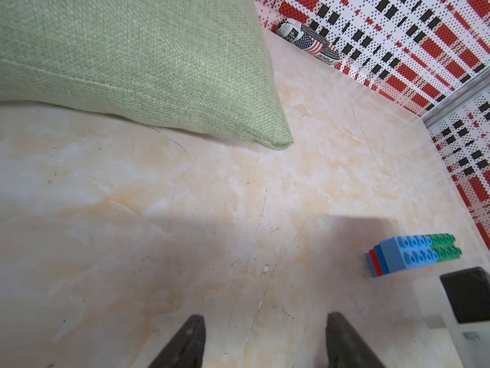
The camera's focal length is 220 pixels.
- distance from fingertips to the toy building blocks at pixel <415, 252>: 21.8 centimeters
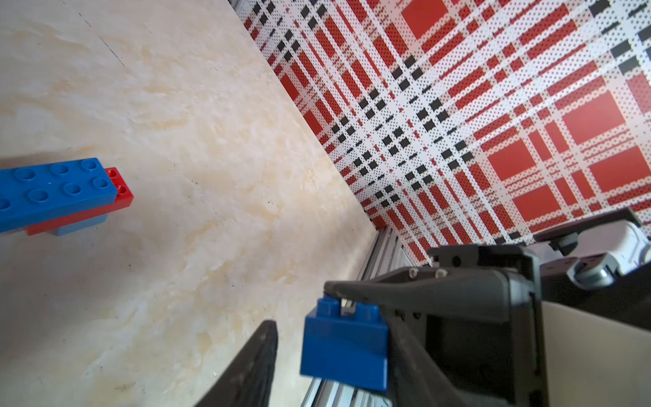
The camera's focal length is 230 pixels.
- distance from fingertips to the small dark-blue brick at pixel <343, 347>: 0.9 centimeters
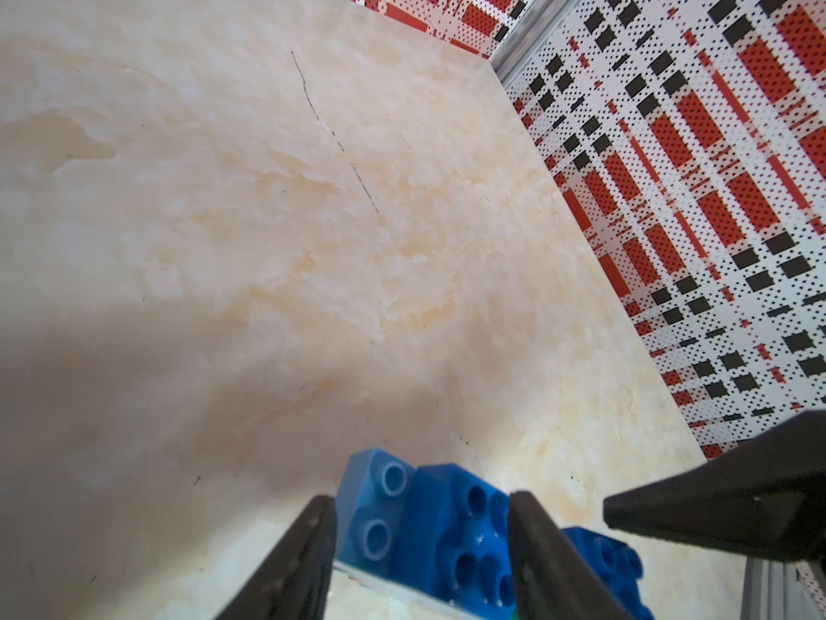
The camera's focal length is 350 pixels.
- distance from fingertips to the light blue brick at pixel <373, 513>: 2.0 centimeters
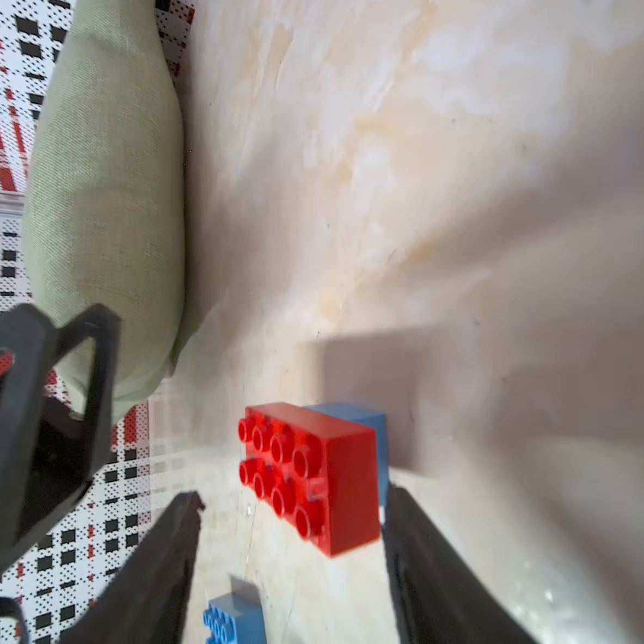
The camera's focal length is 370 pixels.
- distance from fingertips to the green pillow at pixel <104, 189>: 29.9 centimeters
